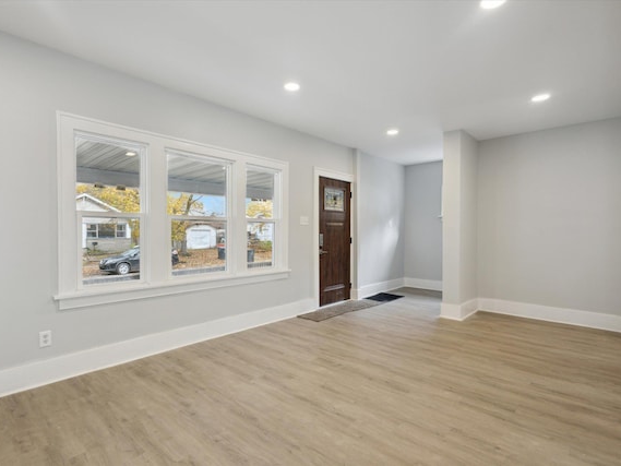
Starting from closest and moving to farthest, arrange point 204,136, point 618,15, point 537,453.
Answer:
point 537,453 → point 618,15 → point 204,136

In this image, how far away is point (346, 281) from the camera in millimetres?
6185

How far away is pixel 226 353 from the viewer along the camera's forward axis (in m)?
3.52

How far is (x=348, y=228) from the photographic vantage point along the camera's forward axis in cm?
623

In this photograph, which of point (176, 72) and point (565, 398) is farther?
point (176, 72)

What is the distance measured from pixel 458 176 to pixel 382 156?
211 cm

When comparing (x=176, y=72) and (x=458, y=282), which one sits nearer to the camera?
(x=176, y=72)

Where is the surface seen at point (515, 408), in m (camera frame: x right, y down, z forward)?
(1.50, 1.29, 2.50)

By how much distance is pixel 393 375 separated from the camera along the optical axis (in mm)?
3031

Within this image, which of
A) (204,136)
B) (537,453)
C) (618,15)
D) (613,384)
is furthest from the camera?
(204,136)

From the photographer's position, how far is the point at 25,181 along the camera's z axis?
2.67m

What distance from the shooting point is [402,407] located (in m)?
2.49

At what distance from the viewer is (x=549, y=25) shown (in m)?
2.55

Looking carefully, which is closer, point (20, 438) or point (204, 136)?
point (20, 438)

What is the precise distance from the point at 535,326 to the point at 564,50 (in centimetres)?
348

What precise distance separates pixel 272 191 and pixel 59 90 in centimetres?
272

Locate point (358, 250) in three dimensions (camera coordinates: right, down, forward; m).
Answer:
(0.88, 0.32, 6.21)

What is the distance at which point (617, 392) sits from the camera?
9.14 feet

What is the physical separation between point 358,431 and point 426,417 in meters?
0.53

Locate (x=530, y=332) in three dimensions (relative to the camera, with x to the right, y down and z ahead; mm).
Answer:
(2858, 1291, 4430)

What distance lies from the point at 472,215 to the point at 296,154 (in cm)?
299

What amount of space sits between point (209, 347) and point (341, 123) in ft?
11.2

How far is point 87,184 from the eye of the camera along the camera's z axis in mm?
3103
